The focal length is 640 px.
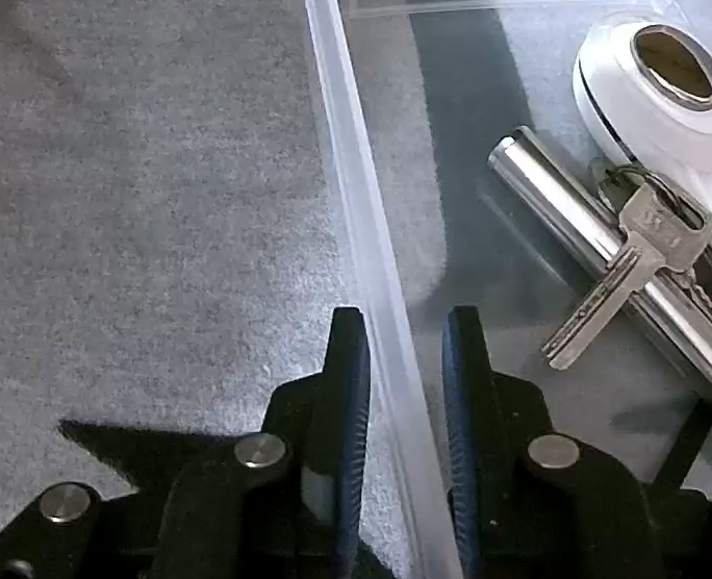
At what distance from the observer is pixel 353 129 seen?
0.327 ft

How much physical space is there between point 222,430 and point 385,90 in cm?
11.3

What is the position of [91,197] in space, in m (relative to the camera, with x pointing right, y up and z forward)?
(-0.079, 0.025, 0.178)

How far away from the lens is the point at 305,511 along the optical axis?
78mm

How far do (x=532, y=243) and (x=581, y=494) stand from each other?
11.4 centimetres

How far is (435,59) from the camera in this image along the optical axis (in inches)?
7.80

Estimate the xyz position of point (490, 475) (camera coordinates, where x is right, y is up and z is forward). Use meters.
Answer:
(0.017, -0.025, 0.080)

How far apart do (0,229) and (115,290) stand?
0.149ft

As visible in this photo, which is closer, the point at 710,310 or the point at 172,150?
the point at 710,310

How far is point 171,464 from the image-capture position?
0.152 m

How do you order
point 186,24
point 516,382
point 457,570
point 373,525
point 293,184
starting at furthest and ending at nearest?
point 186,24 → point 293,184 → point 373,525 → point 516,382 → point 457,570

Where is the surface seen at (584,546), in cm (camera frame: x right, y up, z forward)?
(2.5, -3.0, 6.5)

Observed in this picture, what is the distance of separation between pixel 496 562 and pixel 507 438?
20 mm

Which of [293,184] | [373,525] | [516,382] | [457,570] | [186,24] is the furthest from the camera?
[186,24]

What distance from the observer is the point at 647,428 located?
0.157m

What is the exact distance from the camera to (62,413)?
155mm

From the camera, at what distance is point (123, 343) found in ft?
0.535

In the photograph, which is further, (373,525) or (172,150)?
(172,150)

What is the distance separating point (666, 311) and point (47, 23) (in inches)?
8.57

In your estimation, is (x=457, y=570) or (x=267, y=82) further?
(x=267, y=82)

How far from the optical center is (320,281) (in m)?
0.171

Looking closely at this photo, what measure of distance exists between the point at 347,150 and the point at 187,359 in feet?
0.280

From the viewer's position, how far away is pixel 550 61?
201mm
